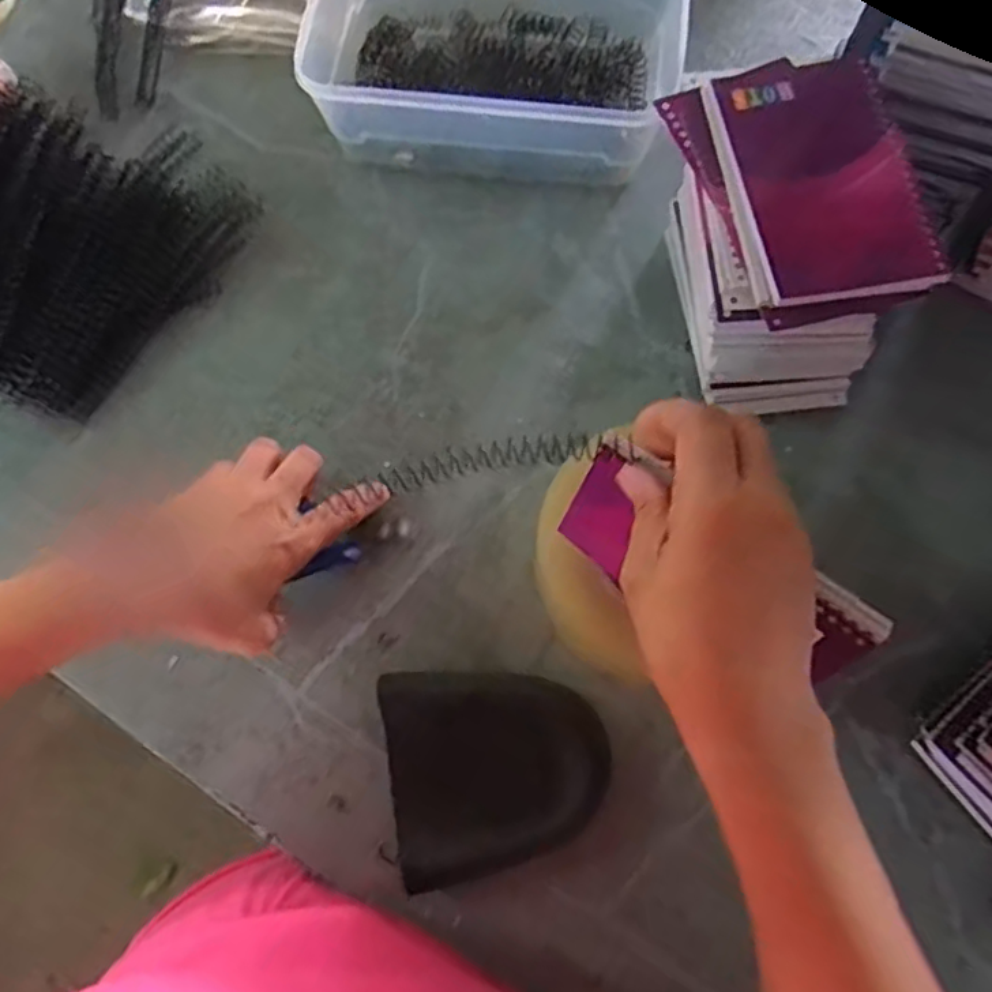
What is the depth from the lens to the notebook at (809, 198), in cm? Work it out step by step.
Opposite edges: (785, 61), (853, 298)
Physical size across the view ≈ 11.9 cm
Size in pixels = √((853 - 785)² + (298 - 61)²) = 247 px
Focal length ≈ 780 px
Depth = focal length · physical size / size in pixels = 780 · 11.9 / 247 = 37.6 cm
